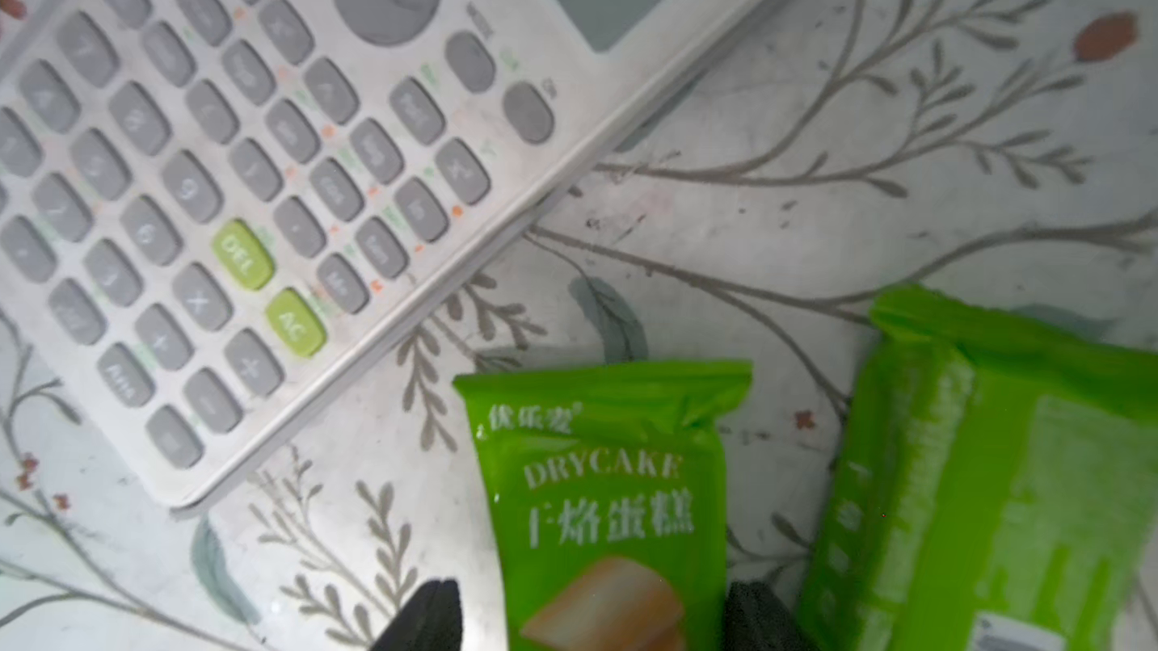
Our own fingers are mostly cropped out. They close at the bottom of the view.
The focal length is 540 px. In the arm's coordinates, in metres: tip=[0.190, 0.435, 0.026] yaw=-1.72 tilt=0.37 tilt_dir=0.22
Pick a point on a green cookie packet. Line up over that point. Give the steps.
Green cookie packet: at (607, 538)
Going straight down, the gripper lands at: (601, 610)
Offset right in the image ≈ 0.001 m
Offset up in the image ≈ 0.013 m
Image right, in the arm's axes = (cos(yaw), sin(yaw)) = (cos(-1.72), sin(-1.72)) = (-0.149, -0.989)
Image up, in the arm's axes = (-sin(yaw), cos(yaw)) = (0.989, -0.149)
Move = offset right * image right + offset up * image up = 0.001 * (-0.149, -0.989) + 0.013 * (0.989, -0.149) = (0.013, -0.003) m
Target = tip + move = (0.190, 0.435) + (0.013, -0.003) = (0.203, 0.432) m
Length of the move = sqrt(0.013^2 + (-0.003)^2) = 0.013 m
Already lined up (within 0.02 m)? 0.013 < 0.02, so yes
